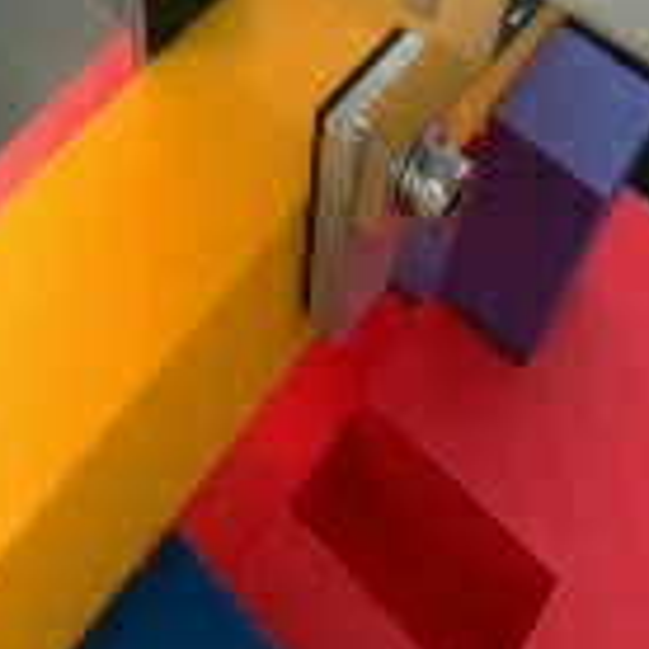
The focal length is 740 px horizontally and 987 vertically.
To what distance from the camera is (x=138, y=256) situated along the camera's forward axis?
0.112 m

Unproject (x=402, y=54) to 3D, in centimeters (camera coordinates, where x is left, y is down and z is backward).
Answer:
(-1.2, -3.1, -11.8)

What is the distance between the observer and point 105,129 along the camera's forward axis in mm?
124

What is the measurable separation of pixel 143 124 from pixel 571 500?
0.135m

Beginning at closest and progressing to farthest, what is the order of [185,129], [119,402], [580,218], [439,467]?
[119,402]
[185,129]
[580,218]
[439,467]

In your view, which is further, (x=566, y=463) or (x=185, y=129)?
(x=566, y=463)

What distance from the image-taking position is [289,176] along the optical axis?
0.121 metres

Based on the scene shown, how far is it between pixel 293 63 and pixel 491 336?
106mm

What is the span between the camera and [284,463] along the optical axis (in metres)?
0.210

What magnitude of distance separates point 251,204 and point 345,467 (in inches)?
5.11

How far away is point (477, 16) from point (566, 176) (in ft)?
0.264

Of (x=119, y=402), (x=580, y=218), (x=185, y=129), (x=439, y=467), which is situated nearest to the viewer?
(x=119, y=402)

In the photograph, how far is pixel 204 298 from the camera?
0.109 m

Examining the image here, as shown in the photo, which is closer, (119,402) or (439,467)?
(119,402)

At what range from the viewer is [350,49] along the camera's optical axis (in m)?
0.136

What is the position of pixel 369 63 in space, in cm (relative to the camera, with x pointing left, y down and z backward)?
(-0.7, -3.0, -11.8)

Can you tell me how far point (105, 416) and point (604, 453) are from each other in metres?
0.151

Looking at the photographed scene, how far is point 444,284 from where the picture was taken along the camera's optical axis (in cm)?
22.1

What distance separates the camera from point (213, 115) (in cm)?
12.7

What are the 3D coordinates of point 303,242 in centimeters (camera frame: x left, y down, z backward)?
(0.4, -1.0, -12.5)

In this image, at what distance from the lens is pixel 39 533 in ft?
0.309

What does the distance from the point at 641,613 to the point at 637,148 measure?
8.4 cm

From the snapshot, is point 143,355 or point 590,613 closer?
point 143,355
